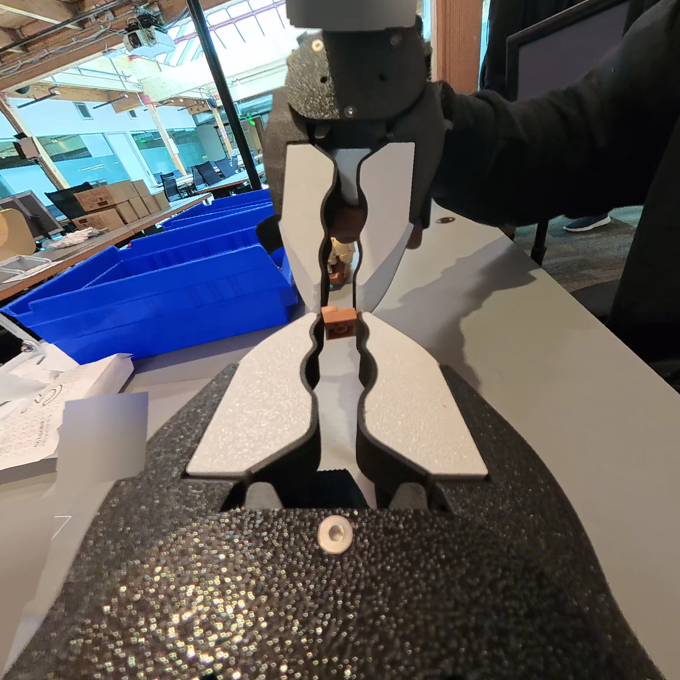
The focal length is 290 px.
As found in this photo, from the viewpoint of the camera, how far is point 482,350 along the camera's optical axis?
24.5 cm

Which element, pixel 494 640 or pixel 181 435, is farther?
pixel 181 435

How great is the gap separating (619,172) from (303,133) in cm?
29.0

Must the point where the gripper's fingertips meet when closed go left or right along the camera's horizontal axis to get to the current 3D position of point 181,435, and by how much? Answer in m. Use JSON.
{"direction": "left", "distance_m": 0.038}

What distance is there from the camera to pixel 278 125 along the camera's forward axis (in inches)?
5.98

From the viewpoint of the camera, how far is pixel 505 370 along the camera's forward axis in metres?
0.22

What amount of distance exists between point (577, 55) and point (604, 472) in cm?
86.3

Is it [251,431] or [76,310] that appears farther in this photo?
[76,310]

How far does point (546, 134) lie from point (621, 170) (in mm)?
83

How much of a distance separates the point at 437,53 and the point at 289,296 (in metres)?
1.56

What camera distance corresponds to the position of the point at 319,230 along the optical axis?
14.6cm

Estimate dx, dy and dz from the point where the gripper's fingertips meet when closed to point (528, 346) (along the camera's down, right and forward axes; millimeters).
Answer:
(16, 157, 95)

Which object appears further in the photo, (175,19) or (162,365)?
(175,19)

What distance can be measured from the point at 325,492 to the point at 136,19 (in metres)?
6.55

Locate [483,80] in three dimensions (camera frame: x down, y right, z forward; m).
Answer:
(-1.080, 0.597, 1.187)

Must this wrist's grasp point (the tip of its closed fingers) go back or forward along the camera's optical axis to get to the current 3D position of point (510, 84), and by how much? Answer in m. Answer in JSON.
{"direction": "forward", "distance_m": 0.553}

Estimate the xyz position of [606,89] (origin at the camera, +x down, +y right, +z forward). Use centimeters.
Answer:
(-20.9, 22.3, 23.8)

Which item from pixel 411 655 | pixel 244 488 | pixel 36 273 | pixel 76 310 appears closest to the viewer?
pixel 411 655

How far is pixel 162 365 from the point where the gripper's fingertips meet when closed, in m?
0.29

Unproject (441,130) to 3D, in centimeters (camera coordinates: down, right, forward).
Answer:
(-10.3, 5.0, 14.1)

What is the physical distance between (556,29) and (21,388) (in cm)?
109.0

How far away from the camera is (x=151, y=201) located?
2445mm

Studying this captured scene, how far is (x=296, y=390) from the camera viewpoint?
8.4 centimetres

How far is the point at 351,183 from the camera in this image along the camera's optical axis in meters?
0.18

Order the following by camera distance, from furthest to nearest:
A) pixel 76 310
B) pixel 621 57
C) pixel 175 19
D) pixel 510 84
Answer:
pixel 175 19
pixel 510 84
pixel 76 310
pixel 621 57

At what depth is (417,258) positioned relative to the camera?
421 millimetres

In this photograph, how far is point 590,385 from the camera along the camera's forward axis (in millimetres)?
197
